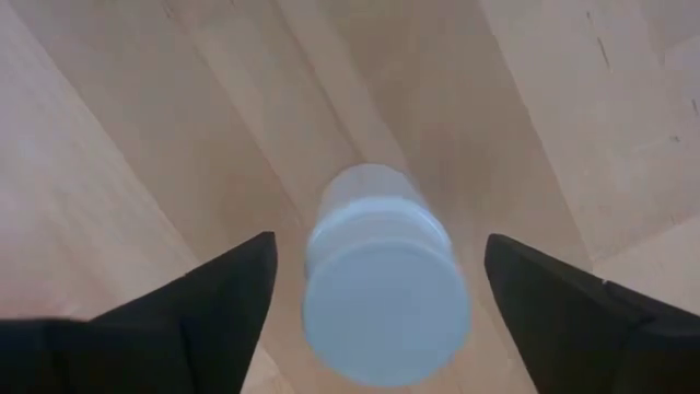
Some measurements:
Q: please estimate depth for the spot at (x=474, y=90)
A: Close to 12.5cm.
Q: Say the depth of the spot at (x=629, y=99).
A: That's 12.5cm.
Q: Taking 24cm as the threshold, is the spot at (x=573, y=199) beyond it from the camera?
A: nope
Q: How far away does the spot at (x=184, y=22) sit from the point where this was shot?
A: That's 12.0cm.
